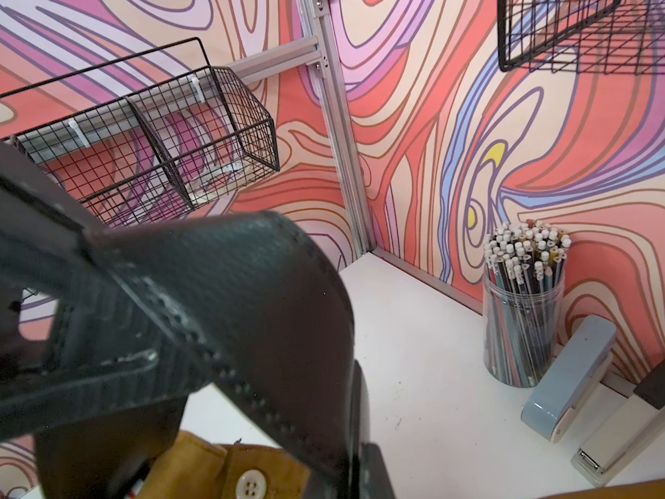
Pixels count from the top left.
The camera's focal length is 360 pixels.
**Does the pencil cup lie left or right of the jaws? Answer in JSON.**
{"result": "right"}

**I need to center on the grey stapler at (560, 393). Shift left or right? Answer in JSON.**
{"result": "right"}

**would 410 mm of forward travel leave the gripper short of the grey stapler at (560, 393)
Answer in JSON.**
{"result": false}

